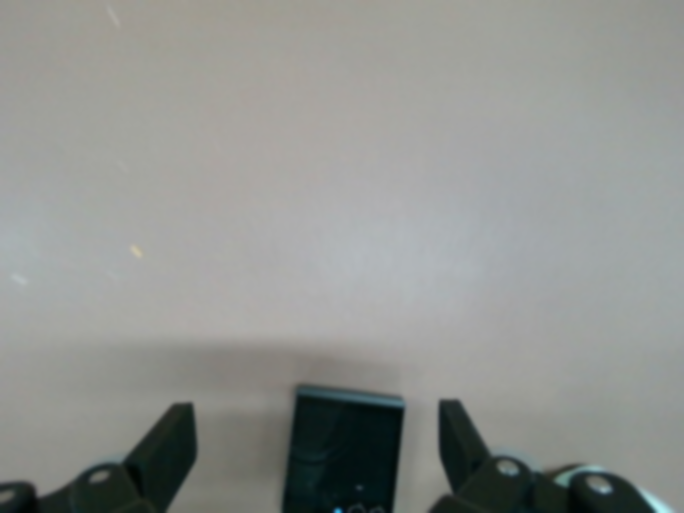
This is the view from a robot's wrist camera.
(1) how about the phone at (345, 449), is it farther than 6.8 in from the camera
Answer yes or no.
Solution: Yes
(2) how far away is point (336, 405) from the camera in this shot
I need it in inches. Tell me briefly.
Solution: Maybe 10.7 in.
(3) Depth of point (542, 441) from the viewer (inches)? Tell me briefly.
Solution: I'd say 10.8 in.
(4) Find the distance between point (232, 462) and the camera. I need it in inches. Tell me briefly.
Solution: I'd say 10.7 in.
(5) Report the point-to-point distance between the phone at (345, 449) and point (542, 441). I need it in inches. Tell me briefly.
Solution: They're about 5.2 in apart.
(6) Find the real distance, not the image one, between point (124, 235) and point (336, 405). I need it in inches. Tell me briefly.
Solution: I'd say 7.3 in.
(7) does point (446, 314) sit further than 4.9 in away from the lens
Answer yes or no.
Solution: Yes
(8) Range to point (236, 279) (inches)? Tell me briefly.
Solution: About 11.2 in.
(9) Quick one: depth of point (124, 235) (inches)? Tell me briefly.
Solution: About 11.3 in.
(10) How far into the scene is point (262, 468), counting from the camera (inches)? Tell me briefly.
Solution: Around 10.7 in.
